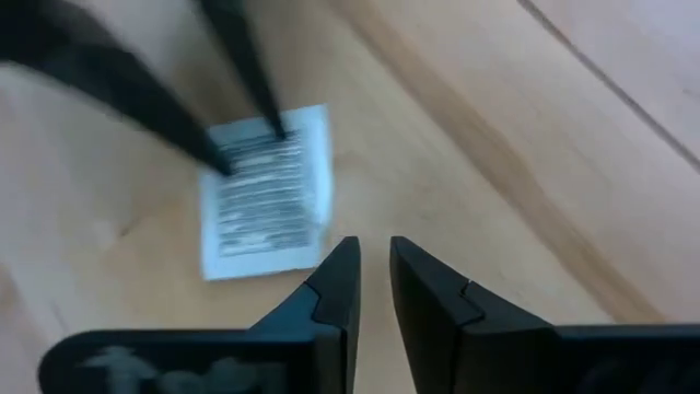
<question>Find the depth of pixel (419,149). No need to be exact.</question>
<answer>12 centimeters</answer>
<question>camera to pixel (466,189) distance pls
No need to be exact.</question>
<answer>11 centimeters</answer>
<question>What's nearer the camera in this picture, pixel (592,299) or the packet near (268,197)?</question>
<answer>pixel (592,299)</answer>
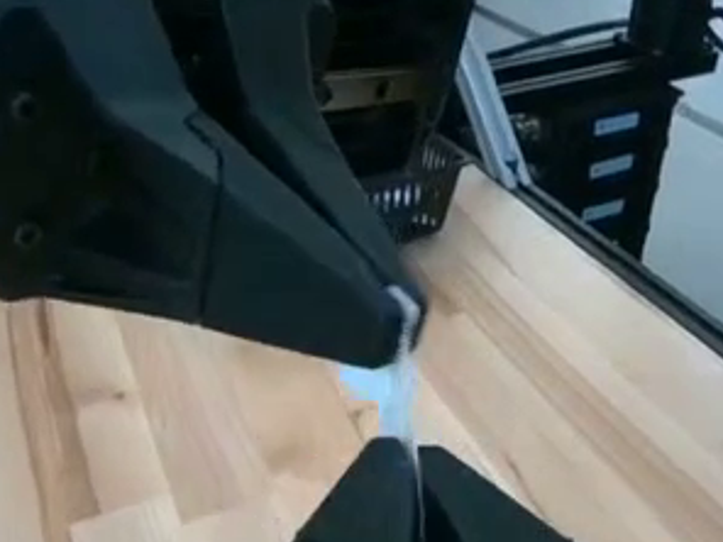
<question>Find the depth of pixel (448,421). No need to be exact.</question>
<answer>37 centimeters</answer>
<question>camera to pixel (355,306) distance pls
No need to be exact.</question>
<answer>12 centimeters</answer>
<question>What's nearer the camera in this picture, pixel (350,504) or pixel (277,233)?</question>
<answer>pixel (350,504)</answer>
